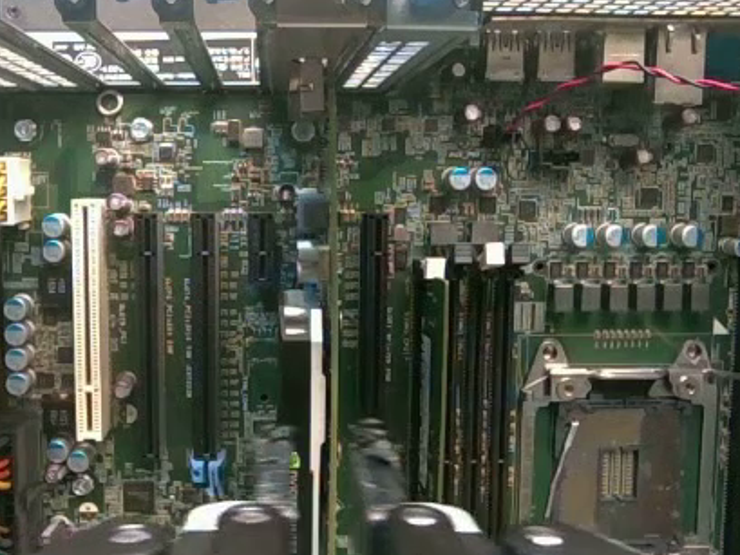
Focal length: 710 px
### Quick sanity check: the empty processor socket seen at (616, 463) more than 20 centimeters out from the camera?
Yep.

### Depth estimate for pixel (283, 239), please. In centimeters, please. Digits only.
25.9

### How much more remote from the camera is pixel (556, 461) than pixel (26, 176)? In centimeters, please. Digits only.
4.6

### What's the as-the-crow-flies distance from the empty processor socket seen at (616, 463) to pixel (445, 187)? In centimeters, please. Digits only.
12.5

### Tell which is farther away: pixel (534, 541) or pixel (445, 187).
pixel (445, 187)

